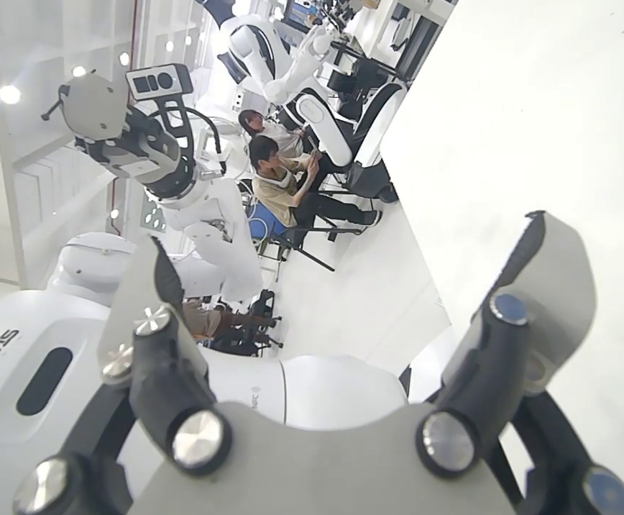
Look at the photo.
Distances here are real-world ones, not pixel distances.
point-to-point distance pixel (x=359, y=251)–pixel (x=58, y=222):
4.76 meters
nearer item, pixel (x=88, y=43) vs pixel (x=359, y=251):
pixel (x=359, y=251)
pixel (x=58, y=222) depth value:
4.94 meters
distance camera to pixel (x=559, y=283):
0.07 meters
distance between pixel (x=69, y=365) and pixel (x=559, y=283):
0.46 meters
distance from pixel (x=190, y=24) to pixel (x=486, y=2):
6.14 meters
